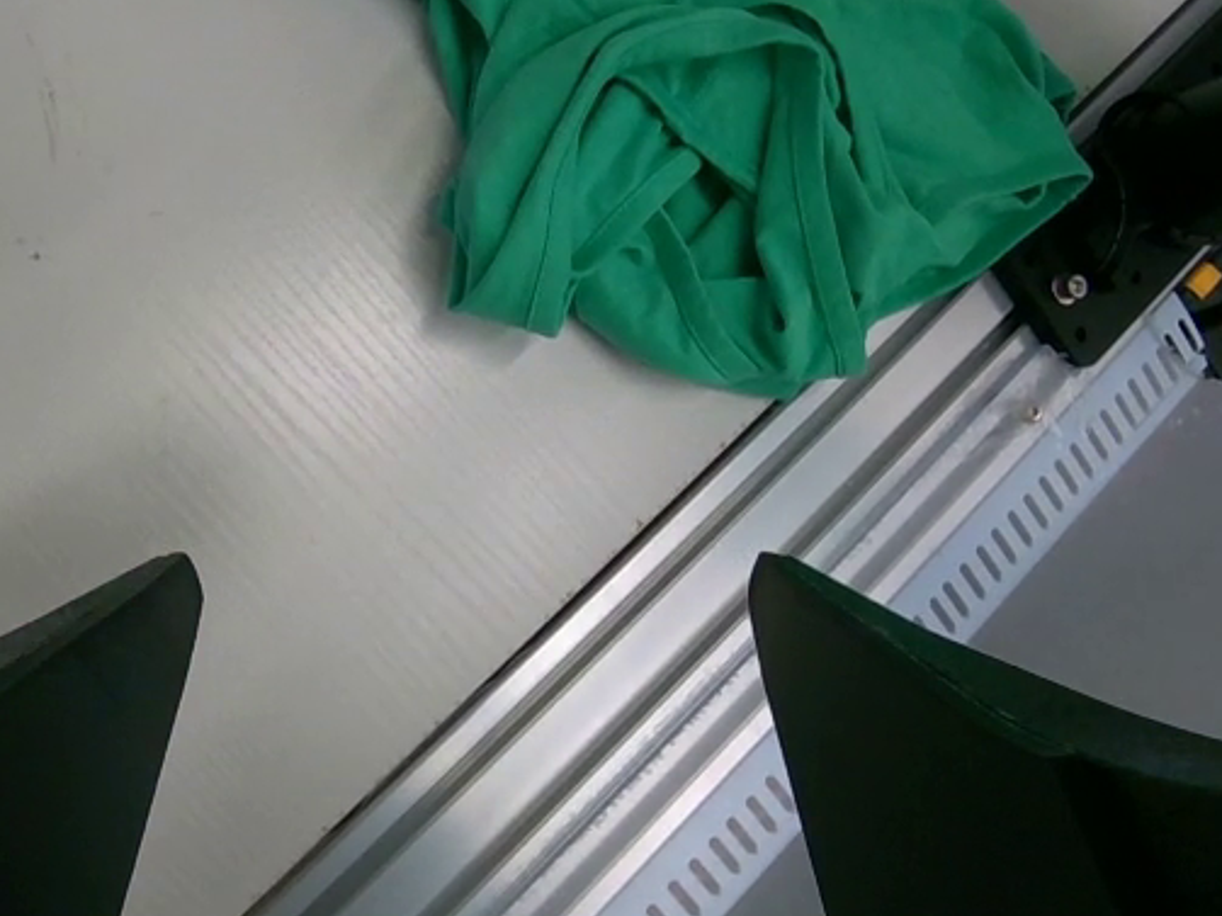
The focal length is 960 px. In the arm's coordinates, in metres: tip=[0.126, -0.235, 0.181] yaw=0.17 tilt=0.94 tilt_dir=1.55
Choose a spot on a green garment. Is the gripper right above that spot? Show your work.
Green garment: pixel (754, 120)
Spot straight below the gripper: (340, 527)
Error right in the picture ≈ 0.138 m
Error up in the picture ≈ 0.141 m
Picture right, in the arm's axes = (cos(yaw), sin(yaw)) = (cos(0.17), sin(0.17)) = (0.986, 0.169)
Picture up, in the arm's axes = (-sin(yaw), cos(yaw)) = (-0.169, 0.986)
Move = error right * picture right + error up * picture up = 0.138 * (0.986, 0.169) + 0.141 * (-0.169, 0.986) = (0.112, 0.162) m
Goal = tip + move = (0.126, -0.235) + (0.112, 0.162) = (0.238, -0.073) m
Distance to move = sqrt(0.112^2 + 0.162^2) = 0.197 m
Lined up (within 0.02 m)? 0.197 >= 0.02, so no
